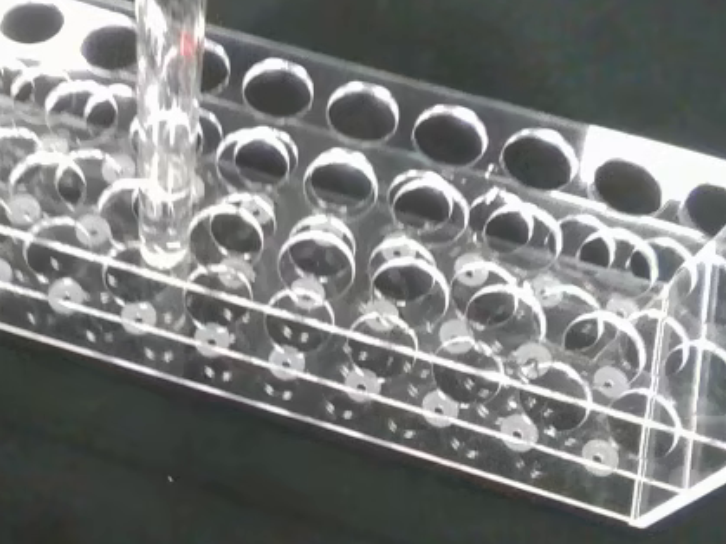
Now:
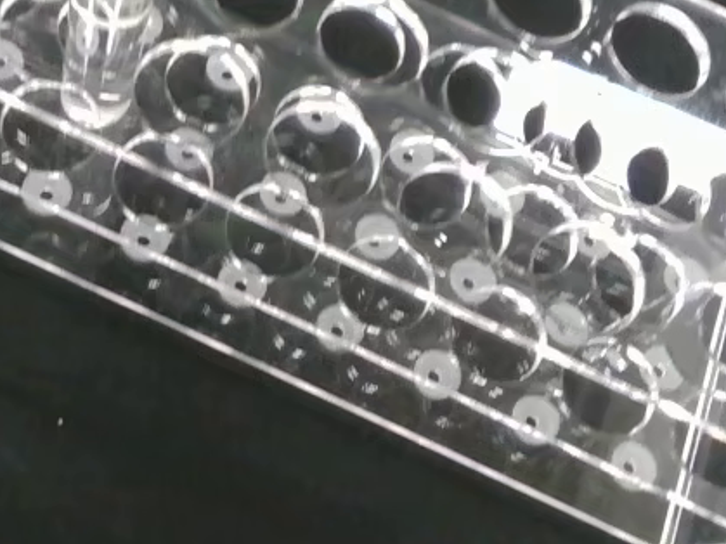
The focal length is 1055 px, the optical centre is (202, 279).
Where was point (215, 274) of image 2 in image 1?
[266, 358]
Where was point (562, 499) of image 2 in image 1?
[550, 490]
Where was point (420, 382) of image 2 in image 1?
[428, 415]
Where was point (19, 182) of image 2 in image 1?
[119, 313]
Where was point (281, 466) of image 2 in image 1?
[334, 491]
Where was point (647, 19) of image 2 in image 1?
[528, 141]
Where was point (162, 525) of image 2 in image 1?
out of view
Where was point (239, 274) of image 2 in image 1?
[283, 356]
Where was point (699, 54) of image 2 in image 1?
[569, 158]
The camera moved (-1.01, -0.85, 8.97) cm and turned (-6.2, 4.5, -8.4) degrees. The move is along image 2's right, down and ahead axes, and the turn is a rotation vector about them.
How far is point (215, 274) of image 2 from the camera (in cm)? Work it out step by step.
Match in image 1: (266, 358)
Lens distortion: small
With the camera's turn undone = (266, 358) rotated by (6.2, -4.5, 8.4) degrees = (179, 246)
Disparity in x = 179 − 215 = -36 px
Pixels from centre = 179 − 202 = -23 px
Depth = (focal length × move right − pixels from centre × move ahead) / disparity = (1055 × (-1.01) − (-23) × 8.97) / (-36) = (-1065.55 − (-206.31)) / (-36) = -859.24 / (-36) = 23.9 cm
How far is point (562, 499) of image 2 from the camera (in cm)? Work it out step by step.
Match in image 1: (550, 490)
Lens distortion: small
With the camera's turn undone = (550, 490) rotated by (6.2, -4.5, 8.4) degrees = (431, 411)
Disparity in x = 431 − 562 = -131 px
Pixels from centre = 431 − 202 = 229 px
Depth = (focal length × move right − pixels from centre × move ahead) / disparity = (1055 × (-1.01) − 229 × 8.97) / (-131) = (-1065.55 − 2054.13) / (-131) = -3119.68 / (-131) = 23.8 cm
